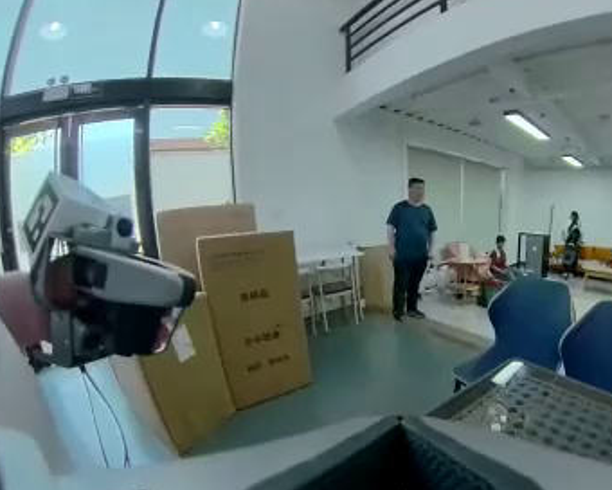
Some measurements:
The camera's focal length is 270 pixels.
In this picture, how far from the camera is the surface at (364, 188)? (Unit: meters)
about 3.61 m
In this picture, how far from the camera is the surface at (288, 368)? (Unit: meters)
about 1.74 m
In this picture, how far from the camera is the surface at (195, 103)? (Unit: meters)
about 2.93 m
In this picture, how far from the camera is the surface at (281, 400)? (Unit: meters)
about 1.68 m
In this picture, how far from the camera is the surface at (600, 116)? (Unit: meters)
about 2.06 m
